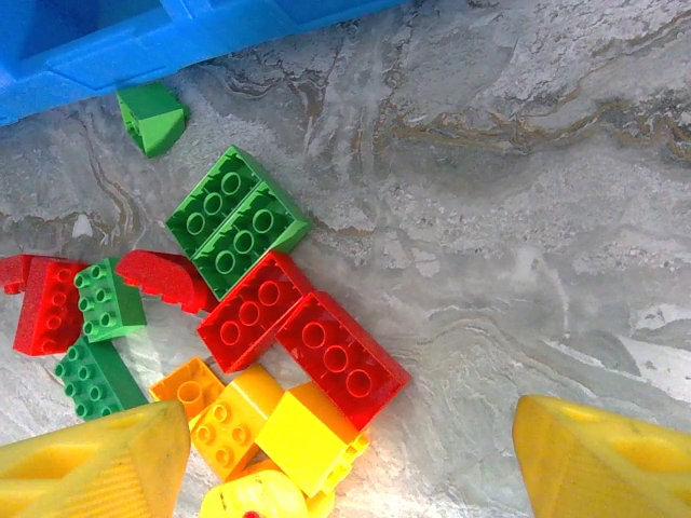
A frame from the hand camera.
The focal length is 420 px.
Were the green lego at (x=111, y=307) and the yellow brick at (x=308, y=437) swapped, would the camera then see the green lego at (x=111, y=307) to the right or left of the yellow brick at (x=308, y=437)?
Answer: Right.
To push the green lego at (x=111, y=307) away from the gripper, which side of it should your hand go on, left or right, as seen from the camera?
Answer: Right.
Suppose the red lego at (x=241, y=328) was the goal and the gripper had been traveling to the left as the camera sees it. Has it stopped short or overshot?
Answer: Stopped short.
If this image loads line by line from the top down, which of the yellow brick at (x=308, y=437) or the green lego at (x=111, y=307) appears on screen first?
Answer: The green lego.
Without any mirroring error, which side of the gripper does the red lego at (x=241, y=328) show up on in the camera image, right or left?
Answer: Left.
